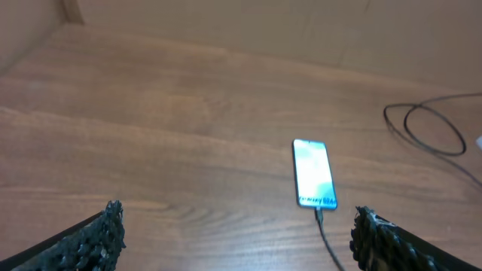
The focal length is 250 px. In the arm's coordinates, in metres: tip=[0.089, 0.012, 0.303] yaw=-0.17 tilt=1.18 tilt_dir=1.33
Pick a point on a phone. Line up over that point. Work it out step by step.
Phone: pixel (315, 187)
Spot straight below the gripper: below the picture
Error right in the picture ≈ 0.198 m
Error up in the picture ≈ 0.200 m
Picture right, in the arm's axes = (cos(yaw), sin(yaw)) = (cos(-0.17), sin(-0.17)) = (0.986, -0.169)
Picture up, in the arm's axes = (-sin(yaw), cos(yaw)) = (0.169, 0.986)
Move = error right × picture right + error up × picture up = 0.198 × (0.986, -0.169) + 0.200 × (0.169, 0.986) = (0.229, 0.164) m
New position = tip + move = (0.089, 0.012) + (0.229, 0.164) = (0.318, 0.176) m
Length of the move = √(0.229² + 0.164²) = 0.282 m
Lined up before the move (within 0.02 m)? 0.282 ≥ 0.02, so no
